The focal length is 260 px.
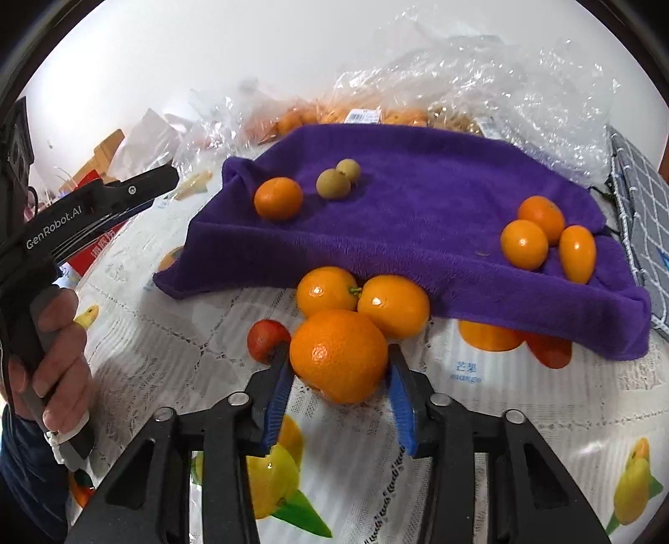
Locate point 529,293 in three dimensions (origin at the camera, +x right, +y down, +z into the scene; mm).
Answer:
(98, 4, 106)

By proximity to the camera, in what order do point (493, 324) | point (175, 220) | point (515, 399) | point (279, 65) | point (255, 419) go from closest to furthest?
point (255, 419) → point (515, 399) → point (493, 324) → point (175, 220) → point (279, 65)

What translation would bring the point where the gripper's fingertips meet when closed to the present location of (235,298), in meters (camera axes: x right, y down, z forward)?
(-0.073, -0.027, 0.037)

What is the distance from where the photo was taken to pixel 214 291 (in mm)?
172

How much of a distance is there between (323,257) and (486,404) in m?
0.116

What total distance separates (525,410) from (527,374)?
0.021 m

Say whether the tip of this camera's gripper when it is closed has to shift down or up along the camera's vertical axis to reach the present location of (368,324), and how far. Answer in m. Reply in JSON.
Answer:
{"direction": "up", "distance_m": 0.020}

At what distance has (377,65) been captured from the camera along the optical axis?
293 mm

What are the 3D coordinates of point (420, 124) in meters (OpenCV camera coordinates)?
(0.108, -0.215, 0.286)

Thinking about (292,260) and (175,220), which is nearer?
(292,260)

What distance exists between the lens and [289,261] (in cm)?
15.0

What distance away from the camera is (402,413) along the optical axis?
78 mm

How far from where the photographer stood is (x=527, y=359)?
11.2 centimetres

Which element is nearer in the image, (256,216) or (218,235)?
(218,235)

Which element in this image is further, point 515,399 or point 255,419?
point 515,399

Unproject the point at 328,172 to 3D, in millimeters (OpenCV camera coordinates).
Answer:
(-10, -93, 200)

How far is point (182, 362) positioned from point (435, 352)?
0.501 ft

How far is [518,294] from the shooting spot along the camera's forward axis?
4.32 inches

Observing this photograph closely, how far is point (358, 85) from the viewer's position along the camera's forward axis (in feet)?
1.028

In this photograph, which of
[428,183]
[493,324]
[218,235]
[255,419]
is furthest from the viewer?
[428,183]

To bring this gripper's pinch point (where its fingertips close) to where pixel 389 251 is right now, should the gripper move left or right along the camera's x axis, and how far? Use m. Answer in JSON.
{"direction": "right", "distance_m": 0.023}

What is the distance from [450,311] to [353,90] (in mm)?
368

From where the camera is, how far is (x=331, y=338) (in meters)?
0.096

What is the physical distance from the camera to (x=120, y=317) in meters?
0.169

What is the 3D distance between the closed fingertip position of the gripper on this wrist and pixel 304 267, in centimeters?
5.5

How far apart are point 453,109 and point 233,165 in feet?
0.937

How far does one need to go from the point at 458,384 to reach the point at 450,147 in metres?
0.243
